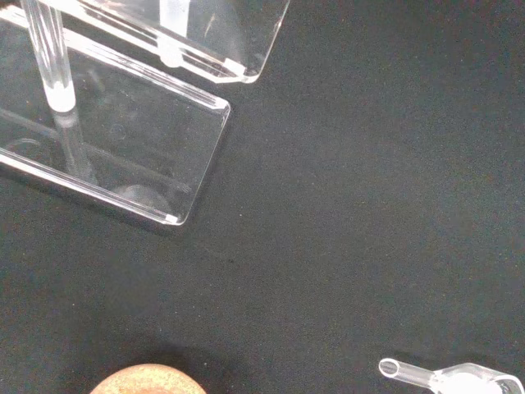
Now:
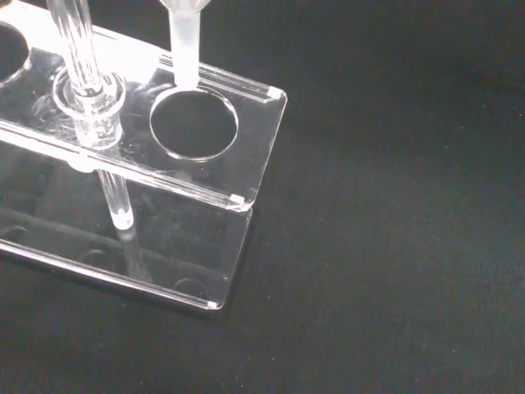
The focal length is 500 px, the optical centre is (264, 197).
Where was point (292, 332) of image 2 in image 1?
[265, 260]
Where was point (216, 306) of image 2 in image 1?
[177, 221]
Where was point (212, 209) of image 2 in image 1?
[179, 100]
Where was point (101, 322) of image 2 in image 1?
[25, 227]
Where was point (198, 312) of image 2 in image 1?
[153, 226]
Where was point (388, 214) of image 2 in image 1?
[388, 133]
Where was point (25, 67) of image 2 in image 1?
out of view
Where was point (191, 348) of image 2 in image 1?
[141, 268]
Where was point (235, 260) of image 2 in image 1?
[204, 168]
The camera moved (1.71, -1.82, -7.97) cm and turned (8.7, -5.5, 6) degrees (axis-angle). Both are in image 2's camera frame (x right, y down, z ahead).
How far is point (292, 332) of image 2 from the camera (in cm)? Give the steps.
In image 1: (265, 260)
Lens distortion: small
With the camera's turn undone = (265, 260) rotated by (-8.7, 5.5, -6) degrees = (325, 337)
Disparity in x = 325 - 292 = 33 px
Pixels from centre = 325 - 264 = 61 px
Depth = (focal length * move right - pixels from centre * move ahead) / disparity = (500 * 1.71 - 61 * (-7.97)) / 33 = (855 - (-486.17)) / 33 = 1341.17 / 33 = 40.6 cm
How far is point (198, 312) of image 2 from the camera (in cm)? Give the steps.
In image 1: (153, 226)
Lens distortion: small
With the camera's turn undone = (153, 226) rotated by (-8.7, 5.5, -6) degrees = (208, 311)
Disparity in x = 208 - 198 = 10 px
Pixels from centre = 208 - 264 = -56 px
Depth = (focal length * move right - pixels from centre * move ahead) / disparity = (500 * 1.71 - (-56) * (-7.97)) / 10 = (855 - 446.32) / 10 = 408.68 / 10 = 40.9 cm
